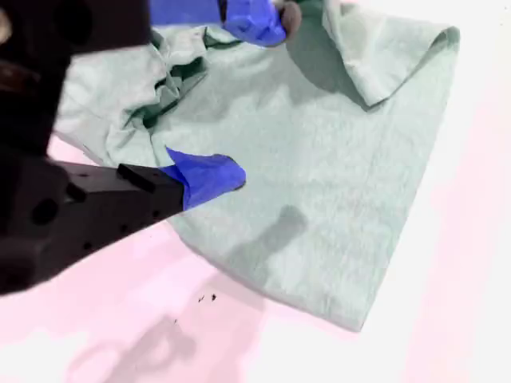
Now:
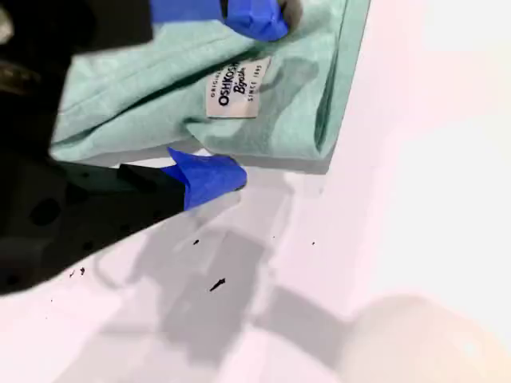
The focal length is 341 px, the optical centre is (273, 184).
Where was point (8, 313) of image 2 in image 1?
[86, 329]
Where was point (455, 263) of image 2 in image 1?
out of view
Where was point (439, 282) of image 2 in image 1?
out of view
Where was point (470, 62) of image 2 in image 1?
out of view
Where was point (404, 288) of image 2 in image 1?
out of view
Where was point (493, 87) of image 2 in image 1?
out of view
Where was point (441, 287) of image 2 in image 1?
out of view
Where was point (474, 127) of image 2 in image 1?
out of view
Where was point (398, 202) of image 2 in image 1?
out of view
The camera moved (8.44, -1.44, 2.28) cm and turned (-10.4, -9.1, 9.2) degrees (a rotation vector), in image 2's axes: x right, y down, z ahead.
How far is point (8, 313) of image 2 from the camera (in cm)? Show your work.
Match in image 1: (86, 329)
Lens distortion: too large to triangulate
Depth by eye ≈ 18.4 cm
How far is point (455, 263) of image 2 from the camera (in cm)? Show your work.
Match in image 1: out of view, so can't triangulate
Depth by eye ≈ 9.5 cm
